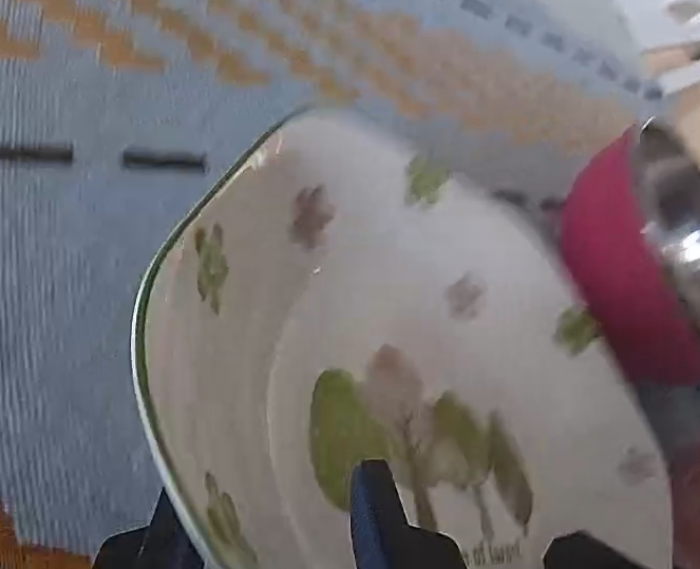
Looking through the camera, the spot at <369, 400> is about 17 cm away.
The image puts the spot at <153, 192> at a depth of 17 cm.
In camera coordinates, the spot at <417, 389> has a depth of 18 cm.
